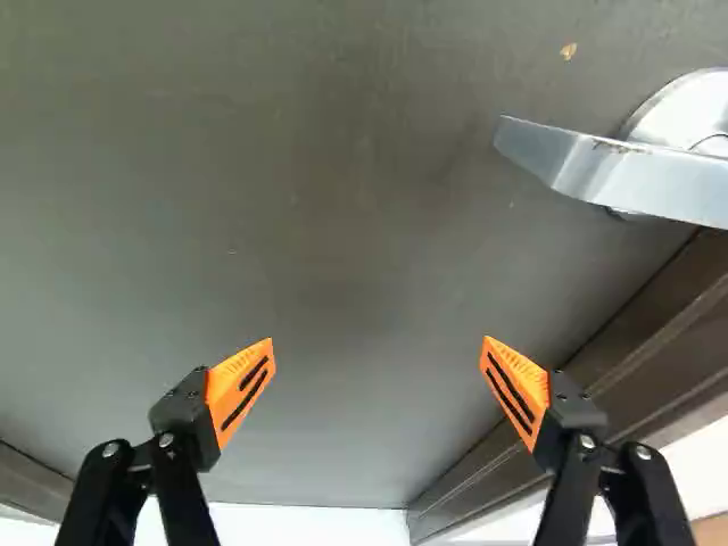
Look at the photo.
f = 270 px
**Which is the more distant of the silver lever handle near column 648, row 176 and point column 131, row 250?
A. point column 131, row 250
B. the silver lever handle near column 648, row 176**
A.

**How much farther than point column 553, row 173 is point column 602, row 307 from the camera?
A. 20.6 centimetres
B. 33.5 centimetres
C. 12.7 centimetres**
C.

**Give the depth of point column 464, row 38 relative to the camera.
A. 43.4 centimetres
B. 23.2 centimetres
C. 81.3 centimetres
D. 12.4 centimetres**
D.

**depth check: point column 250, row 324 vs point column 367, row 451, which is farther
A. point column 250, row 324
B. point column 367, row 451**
B.

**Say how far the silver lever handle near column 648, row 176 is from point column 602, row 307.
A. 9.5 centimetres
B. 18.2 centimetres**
B.

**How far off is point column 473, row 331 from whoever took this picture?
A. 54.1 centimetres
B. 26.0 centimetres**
B.

